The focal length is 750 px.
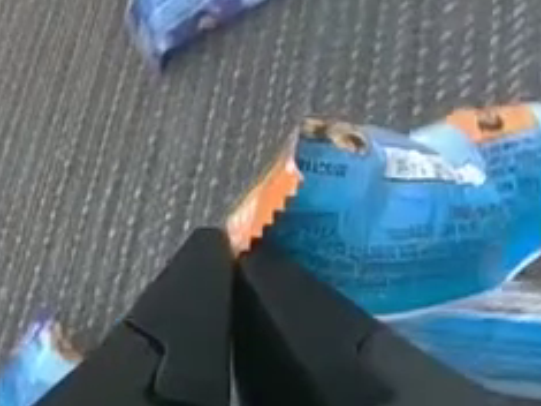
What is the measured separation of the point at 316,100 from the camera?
255 mm

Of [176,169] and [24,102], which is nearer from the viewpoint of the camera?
[176,169]

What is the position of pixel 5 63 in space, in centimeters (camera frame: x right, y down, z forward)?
(-11.9, -6.2, 32.1)

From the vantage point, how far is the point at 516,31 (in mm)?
239

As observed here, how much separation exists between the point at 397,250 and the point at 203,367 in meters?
0.060

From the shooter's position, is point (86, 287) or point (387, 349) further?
point (86, 287)

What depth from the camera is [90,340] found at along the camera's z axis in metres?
0.253

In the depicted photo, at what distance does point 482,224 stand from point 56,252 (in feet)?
0.597

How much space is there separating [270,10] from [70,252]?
4.56 inches

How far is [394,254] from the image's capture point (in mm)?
121

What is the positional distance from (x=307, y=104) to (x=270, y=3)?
0.157 feet

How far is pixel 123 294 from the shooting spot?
10.04 inches

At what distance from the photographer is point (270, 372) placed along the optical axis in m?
0.082

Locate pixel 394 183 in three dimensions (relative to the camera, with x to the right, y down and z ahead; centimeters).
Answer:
(1.9, -0.3, 12.0)

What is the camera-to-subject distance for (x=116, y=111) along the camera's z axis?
0.937ft

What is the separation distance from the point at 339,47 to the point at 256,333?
188mm

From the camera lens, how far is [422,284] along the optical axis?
12.5cm

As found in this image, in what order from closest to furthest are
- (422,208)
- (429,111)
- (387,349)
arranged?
(387,349) → (422,208) → (429,111)

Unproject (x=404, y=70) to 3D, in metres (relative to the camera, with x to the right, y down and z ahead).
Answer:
(0.042, -0.043, 0.248)

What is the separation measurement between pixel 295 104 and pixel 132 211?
2.70 inches

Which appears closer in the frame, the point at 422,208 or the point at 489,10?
the point at 422,208

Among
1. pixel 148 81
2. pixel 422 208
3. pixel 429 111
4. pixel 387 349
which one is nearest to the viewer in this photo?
pixel 387 349

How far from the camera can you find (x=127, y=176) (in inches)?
10.72
